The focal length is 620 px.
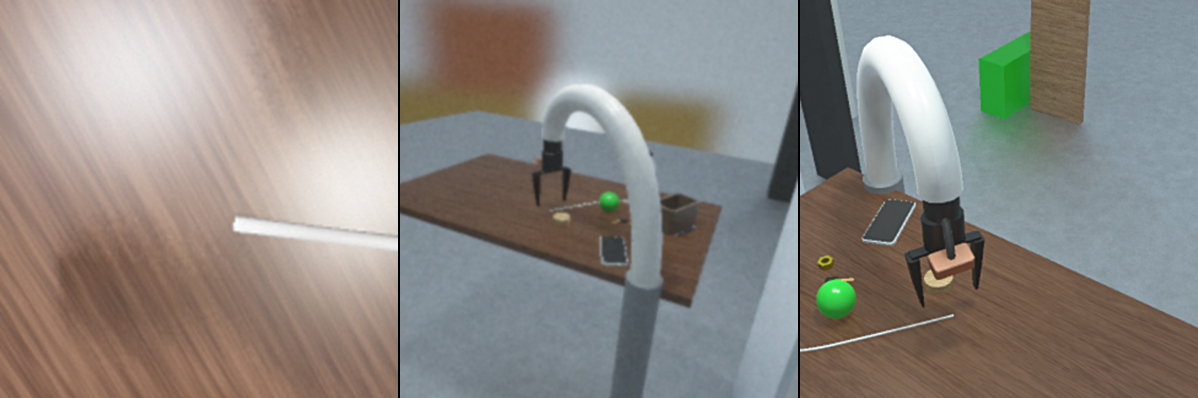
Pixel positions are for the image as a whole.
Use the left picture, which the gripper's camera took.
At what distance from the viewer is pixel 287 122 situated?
0.146 m

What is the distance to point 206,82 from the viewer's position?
146 millimetres

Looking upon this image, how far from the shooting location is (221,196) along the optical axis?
151 millimetres

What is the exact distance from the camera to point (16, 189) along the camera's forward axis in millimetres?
157
